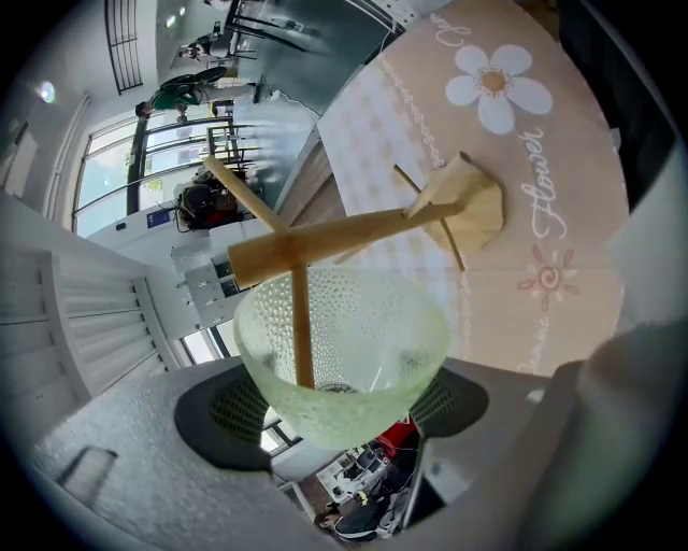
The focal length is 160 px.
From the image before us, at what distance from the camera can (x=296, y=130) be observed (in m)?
1.342

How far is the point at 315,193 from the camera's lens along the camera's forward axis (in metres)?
1.543

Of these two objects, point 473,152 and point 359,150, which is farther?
point 359,150

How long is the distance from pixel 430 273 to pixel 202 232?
3459 millimetres

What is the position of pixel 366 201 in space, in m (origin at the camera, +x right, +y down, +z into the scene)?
(0.061, -0.189, 0.400)

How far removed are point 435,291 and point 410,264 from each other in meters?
0.085

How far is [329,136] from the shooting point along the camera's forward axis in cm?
40.6

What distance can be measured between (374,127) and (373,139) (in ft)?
0.094

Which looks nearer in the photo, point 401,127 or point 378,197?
point 401,127

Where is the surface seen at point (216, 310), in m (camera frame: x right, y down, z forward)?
(-1.936, 0.556, 2.104)

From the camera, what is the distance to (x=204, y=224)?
2273mm

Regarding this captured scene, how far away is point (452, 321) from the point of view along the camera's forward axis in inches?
12.58

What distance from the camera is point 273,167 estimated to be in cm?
196.4

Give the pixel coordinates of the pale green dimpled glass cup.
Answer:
(376, 345)

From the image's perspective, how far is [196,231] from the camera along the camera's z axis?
228.2 centimetres

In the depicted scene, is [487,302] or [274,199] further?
[274,199]

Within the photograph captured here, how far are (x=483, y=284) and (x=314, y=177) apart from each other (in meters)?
1.620

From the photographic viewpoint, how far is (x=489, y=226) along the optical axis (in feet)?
0.673
